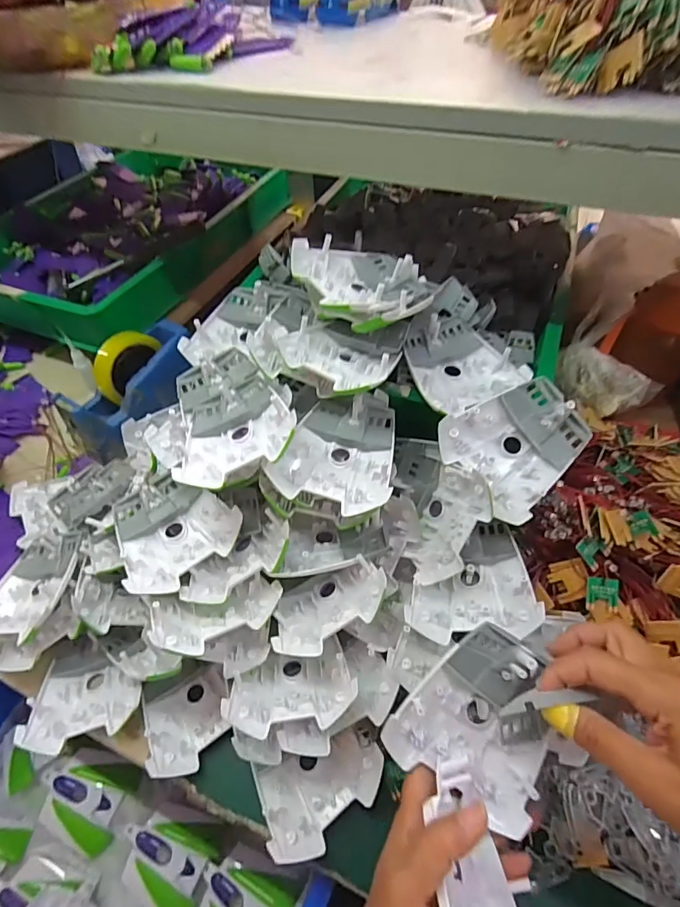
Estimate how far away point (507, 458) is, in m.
0.370
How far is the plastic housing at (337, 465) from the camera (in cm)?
38.2
